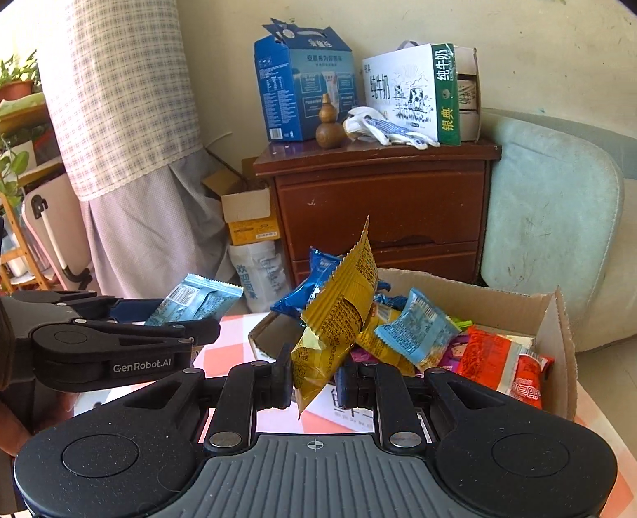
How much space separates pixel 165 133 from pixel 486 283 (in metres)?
0.813

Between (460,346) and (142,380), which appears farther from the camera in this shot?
(460,346)

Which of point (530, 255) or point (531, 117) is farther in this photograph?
point (531, 117)

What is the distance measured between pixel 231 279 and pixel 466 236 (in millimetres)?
619

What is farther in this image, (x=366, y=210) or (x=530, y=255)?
(x=366, y=210)

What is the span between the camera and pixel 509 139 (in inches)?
18.47

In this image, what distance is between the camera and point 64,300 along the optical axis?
0.156 meters

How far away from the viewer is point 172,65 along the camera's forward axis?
21.78 inches

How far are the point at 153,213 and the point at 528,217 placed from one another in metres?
0.760

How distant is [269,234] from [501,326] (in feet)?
1.899

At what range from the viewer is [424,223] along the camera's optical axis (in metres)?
0.610

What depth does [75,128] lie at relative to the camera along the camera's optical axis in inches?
18.55

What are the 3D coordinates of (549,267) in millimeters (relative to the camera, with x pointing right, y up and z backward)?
(380, -9, -402)

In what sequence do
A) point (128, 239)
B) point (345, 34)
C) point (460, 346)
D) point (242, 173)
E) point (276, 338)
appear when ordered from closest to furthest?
point (460, 346), point (276, 338), point (128, 239), point (345, 34), point (242, 173)

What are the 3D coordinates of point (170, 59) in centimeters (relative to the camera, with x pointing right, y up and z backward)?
(-34.0, 46.8, -54.2)

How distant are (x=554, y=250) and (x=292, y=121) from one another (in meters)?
0.597

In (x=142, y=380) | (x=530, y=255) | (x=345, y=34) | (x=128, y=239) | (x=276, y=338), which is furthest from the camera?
(x=345, y=34)

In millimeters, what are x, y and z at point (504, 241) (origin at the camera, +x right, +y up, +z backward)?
(381, 41, -551)

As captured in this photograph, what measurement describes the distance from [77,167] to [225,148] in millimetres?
489

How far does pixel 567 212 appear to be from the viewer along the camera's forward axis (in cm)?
34.7

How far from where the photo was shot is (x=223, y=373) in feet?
1.120

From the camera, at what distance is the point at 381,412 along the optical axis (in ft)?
0.217

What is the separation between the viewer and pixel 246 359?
0.360 m
